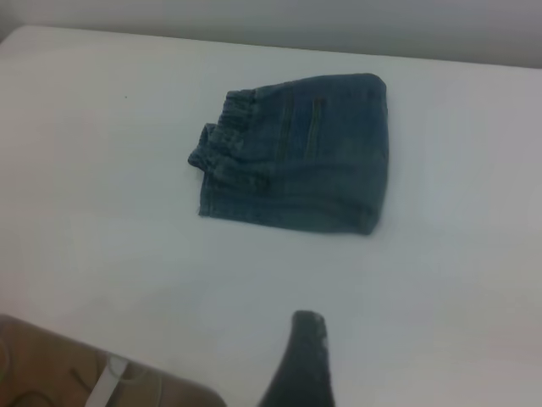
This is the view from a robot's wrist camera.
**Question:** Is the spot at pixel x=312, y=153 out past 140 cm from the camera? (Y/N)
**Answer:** N

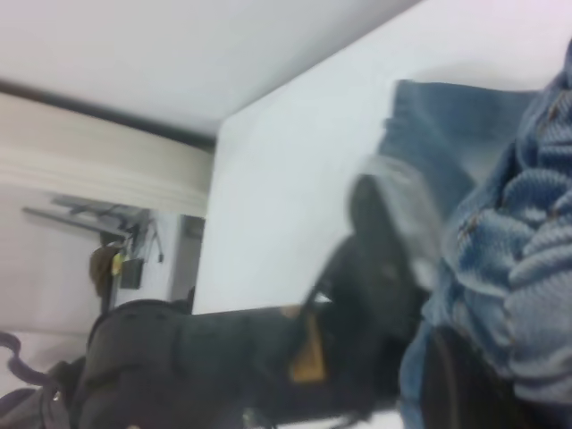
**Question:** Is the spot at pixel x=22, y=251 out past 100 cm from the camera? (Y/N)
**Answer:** Y

